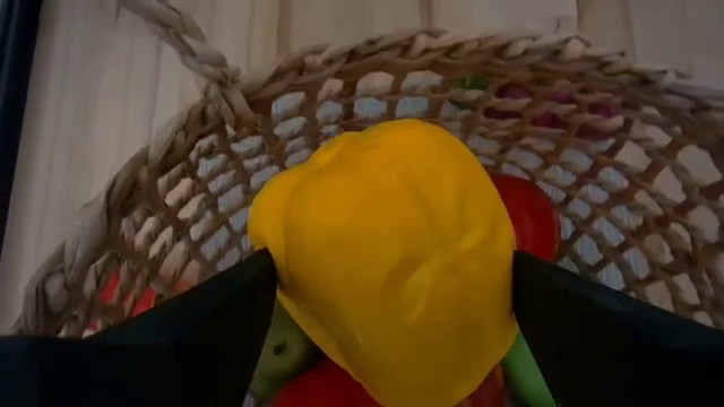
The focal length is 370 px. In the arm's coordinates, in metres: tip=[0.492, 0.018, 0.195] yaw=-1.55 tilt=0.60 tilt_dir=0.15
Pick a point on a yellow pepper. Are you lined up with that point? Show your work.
Yellow pepper: pixel (390, 244)
Going straight down, the gripper lands at: (398, 270)
Error right in the picture ≈ -0.002 m
Error up in the picture ≈ 0.004 m
Picture right, in the arm's axes = (cos(yaw), sin(yaw)) = (cos(-1.55), sin(-1.55)) = (0.021, -1.000)
Picture up, in the arm's axes = (-sin(yaw), cos(yaw)) = (1.000, 0.021)
Move = error right × picture right + error up × picture up = -0.002 × (0.021, -1.000) + 0.004 × (1.000, 0.021) = (0.004, 0.002) m
Goal = tip + move = (0.492, 0.018) + (0.004, 0.002) = (0.496, 0.020) m
Length of the move = √(0.004² + 0.002²) = 0.004 m
Lined up (within 0.02 m)? 0.004 < 0.02, so yes
